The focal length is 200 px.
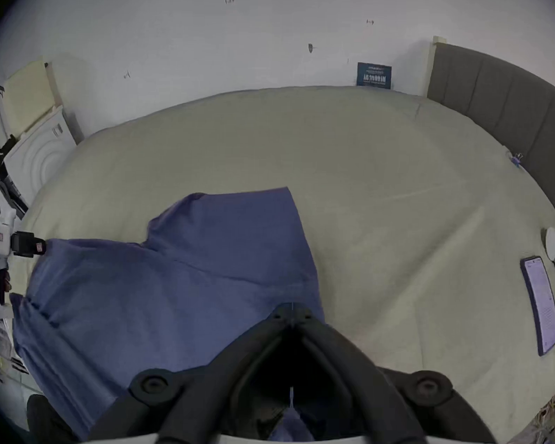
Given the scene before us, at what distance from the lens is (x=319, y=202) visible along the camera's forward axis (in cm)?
25.6

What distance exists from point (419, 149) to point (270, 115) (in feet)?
1.253

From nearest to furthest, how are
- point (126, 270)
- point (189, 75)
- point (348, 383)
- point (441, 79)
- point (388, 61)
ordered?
point (348, 383), point (126, 270), point (441, 79), point (388, 61), point (189, 75)

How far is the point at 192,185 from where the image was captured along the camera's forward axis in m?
0.311

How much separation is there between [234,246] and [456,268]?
252mm

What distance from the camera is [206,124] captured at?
50.8 cm

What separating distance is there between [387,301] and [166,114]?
97.8 cm

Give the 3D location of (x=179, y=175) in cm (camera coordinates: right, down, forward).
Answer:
(-18.3, -8.5, 33.7)

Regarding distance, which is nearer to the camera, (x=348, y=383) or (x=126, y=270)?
(x=348, y=383)

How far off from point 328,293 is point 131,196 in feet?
1.232

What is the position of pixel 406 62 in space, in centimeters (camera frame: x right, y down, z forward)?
(59.7, -76.7, 60.6)

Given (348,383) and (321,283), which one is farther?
(321,283)

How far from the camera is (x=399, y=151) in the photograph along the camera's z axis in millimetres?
319

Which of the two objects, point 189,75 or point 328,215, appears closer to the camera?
point 328,215

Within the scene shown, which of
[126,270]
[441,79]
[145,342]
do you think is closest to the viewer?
[145,342]

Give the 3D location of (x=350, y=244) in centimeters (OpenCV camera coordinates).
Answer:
(8.2, 2.5, 21.1)

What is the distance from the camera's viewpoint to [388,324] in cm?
15.0

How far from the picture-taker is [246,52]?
0.671 metres

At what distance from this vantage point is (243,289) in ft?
0.543

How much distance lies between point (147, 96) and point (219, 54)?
46.8 cm

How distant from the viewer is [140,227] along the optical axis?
0.262 meters

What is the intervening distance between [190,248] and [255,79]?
0.896 metres

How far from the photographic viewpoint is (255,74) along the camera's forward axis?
749 millimetres
